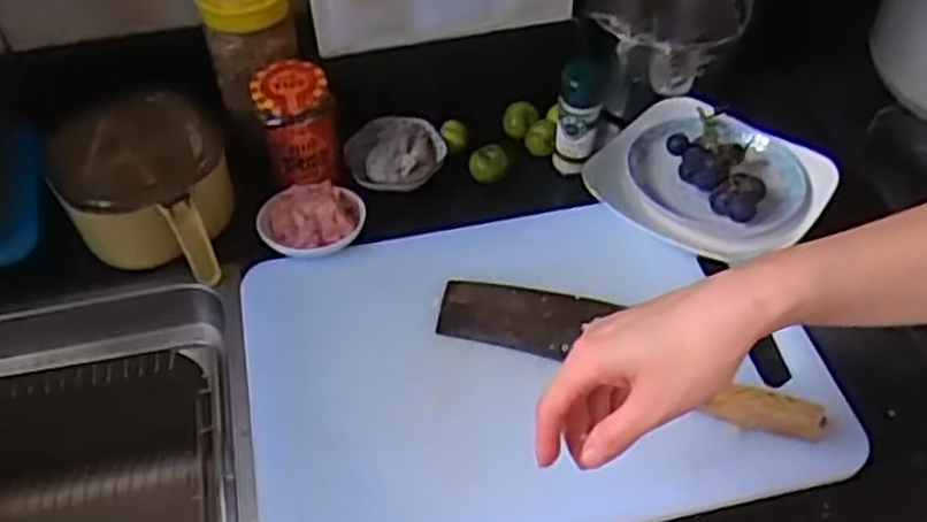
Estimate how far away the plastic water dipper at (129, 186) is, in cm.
76.4
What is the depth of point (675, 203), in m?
0.751
